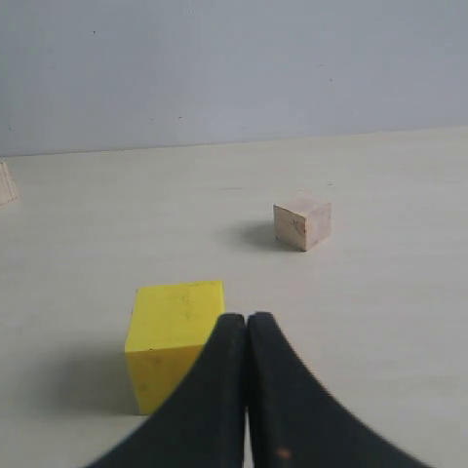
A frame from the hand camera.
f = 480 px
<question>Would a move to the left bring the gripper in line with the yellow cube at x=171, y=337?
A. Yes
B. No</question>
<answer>A.</answer>
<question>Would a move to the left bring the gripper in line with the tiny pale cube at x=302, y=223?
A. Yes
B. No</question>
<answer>B.</answer>
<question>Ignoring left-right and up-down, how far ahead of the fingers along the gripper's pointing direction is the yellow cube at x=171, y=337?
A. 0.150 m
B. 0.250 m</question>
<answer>A.</answer>
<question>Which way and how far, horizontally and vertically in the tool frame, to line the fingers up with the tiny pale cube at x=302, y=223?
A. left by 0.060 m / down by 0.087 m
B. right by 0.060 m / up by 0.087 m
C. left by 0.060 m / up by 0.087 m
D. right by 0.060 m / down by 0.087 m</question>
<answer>D.</answer>
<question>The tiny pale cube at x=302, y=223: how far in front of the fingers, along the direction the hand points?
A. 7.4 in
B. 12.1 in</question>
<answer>B.</answer>
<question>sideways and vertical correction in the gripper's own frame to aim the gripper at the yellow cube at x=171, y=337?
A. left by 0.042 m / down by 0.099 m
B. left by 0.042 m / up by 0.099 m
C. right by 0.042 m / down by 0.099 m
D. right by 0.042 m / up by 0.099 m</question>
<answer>A.</answer>
